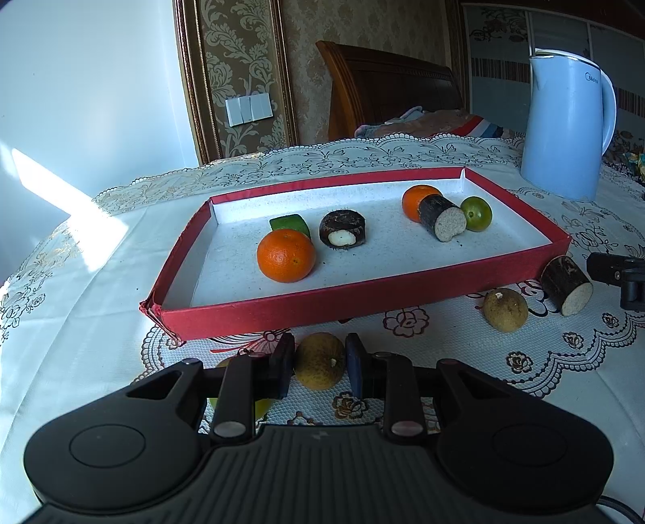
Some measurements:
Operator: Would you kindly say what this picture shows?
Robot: A black gripper faces a table with a patterned cloth, where a shallow box and several fruits and cut vegetable-like pieces are laid out near a blue jug.
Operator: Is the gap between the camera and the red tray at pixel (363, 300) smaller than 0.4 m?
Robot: Yes
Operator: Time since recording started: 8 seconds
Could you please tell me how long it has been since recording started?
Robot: 8 seconds.
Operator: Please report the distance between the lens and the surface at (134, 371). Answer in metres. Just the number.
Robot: 0.170
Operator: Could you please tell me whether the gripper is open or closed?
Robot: The gripper is open, with a gap between its two black fingers.
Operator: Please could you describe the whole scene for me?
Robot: A table covered with a pale, lace-patterned cloth holds a shallow red-rimmed box with a white inside, containing orange and green round fruits, a green piece and dark-skinned chunks with pale cut ends. More round brownish items and another dark-skinned chunk lie on the cloth, and a light blue jug stands at the back right. Black gripper parts fill the foreground, while a wooden headboard, patterned wallpaper and a light switch panel are visible behind the table.
